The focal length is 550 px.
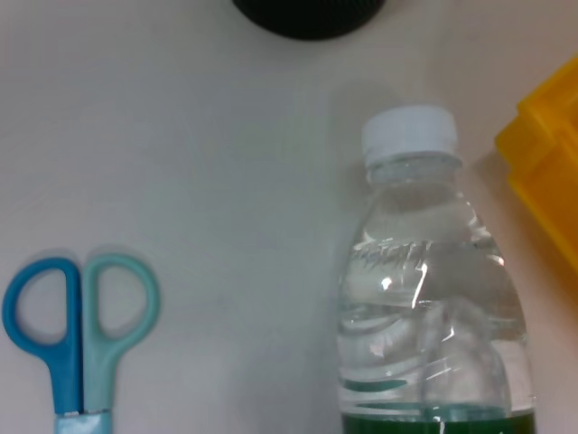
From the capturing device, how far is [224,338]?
0.201 meters

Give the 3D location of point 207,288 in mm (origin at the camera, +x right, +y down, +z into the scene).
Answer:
(-33, 26, 205)

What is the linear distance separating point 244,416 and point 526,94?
176 millimetres

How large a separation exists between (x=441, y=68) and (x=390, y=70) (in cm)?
2.2

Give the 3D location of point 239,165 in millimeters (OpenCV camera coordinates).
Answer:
(-22, -21, 218)

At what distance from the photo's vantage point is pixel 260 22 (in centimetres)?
23.1

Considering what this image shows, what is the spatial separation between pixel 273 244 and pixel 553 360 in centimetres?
11.5

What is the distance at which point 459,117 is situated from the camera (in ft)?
0.760

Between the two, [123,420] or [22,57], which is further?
[22,57]

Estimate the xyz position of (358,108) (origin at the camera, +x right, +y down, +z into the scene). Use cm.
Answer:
(2.7, -4.6, 22.9)

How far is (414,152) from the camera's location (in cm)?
18.3

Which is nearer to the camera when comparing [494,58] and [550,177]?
[550,177]

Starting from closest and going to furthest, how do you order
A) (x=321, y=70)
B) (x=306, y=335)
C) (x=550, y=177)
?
(x=550, y=177)
(x=306, y=335)
(x=321, y=70)

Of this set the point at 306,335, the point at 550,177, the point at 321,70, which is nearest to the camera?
the point at 550,177

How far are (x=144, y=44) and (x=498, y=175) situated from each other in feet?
0.511

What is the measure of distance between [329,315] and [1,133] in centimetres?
14.4

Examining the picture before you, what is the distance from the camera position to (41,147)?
0.213 meters

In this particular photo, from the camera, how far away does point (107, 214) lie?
0.208 meters

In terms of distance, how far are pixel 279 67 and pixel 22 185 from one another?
0.111 m

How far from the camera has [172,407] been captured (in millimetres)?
193

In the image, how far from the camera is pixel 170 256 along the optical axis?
0.677ft

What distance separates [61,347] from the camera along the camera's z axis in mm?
191
